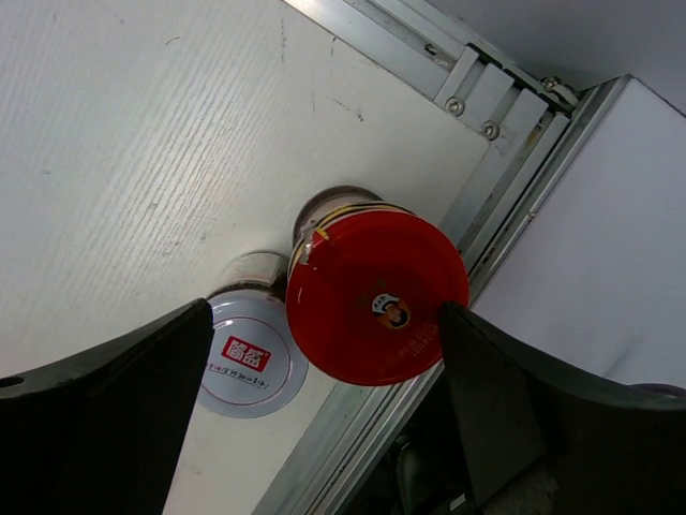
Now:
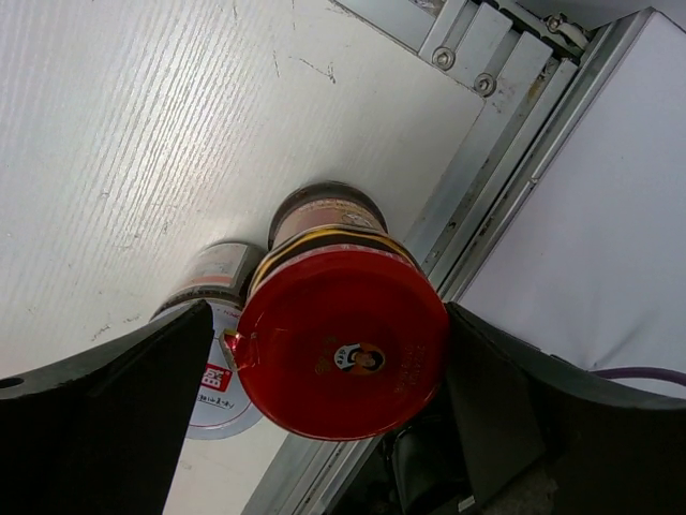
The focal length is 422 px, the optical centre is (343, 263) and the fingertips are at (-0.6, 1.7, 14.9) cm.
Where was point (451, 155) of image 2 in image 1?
[460, 187]
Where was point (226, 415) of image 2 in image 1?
[261, 395]
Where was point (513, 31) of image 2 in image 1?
[515, 88]
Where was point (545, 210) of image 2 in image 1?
[541, 242]
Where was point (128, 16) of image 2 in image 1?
[193, 58]
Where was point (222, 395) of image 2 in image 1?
[259, 375]
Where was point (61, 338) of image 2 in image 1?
[96, 335]
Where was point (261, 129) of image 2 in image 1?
[295, 156]
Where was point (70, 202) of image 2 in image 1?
[122, 210]
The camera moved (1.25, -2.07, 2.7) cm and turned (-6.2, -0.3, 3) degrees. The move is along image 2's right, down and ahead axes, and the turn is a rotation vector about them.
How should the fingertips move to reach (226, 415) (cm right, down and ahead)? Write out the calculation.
Match in image 1: (261, 395)
Lens distortion: small
Without the rotation = (261, 395) rotated by (6.2, 0.3, -3) degrees = (271, 350)
Disparity in y = 350 - 415 = -65 px
Pixels from centre = 350 - 263 = 87 px
Depth = (focal length × move down - pixels from centre × move ahead) / disparity = (422 × (-2.07) - 87 × 2.7) / (-65) = (-873.54 - 234.9) / (-65) = -1108.44 / (-65) = 17.1 cm
Right of the camera = (x - centre x) × depth / focal length = (226 - 343) × 17.1 / 422 = -4.7 cm
Down from the camera = (y - centre y) × depth / focal length = (415 - 263) × 17.1 / 422 = 6.2 cm
Offset = (right, down, depth) - fingertips = (-4.7, 6.2, 17.1) - (-0.6, 1.7, 14.9) = (-4.1, 4.5, 2.2) cm
Would the fingertips close on that exact spot? no
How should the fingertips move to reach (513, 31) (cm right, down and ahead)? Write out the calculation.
Match in image 1: (515, 88)
Lens distortion: small
Without the rotation = (515, 88) rotated by (6.2, 0.3, -3) degrees = (516, 22)
Disparity in y = 22 - 31 = -9 px, too small to triangulate
Estimated depth ≈ 24.1 cm
Right of the camera ≈ 9.9 cm
Down from the camera ≈ -13.5 cm
Offset = (right, down, depth) - fingertips = (9.9, -13.5, 24.1) - (-0.6, 1.7, 14.9) = (10.5, -15.2, 9.2) cm
Would the fingertips close on that exact spot? no
